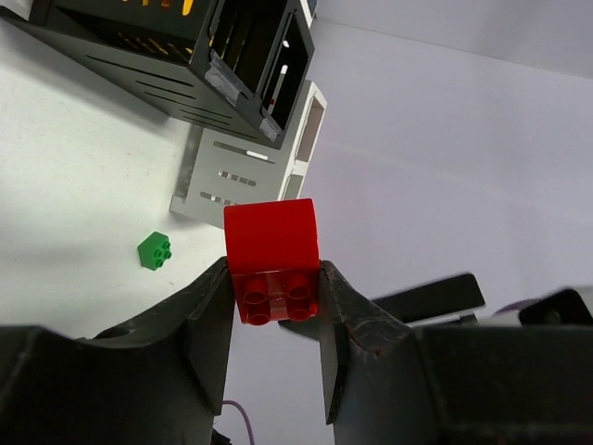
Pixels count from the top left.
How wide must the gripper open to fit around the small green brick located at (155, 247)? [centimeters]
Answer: 4.4 centimeters
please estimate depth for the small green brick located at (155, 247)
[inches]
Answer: 16.3 inches
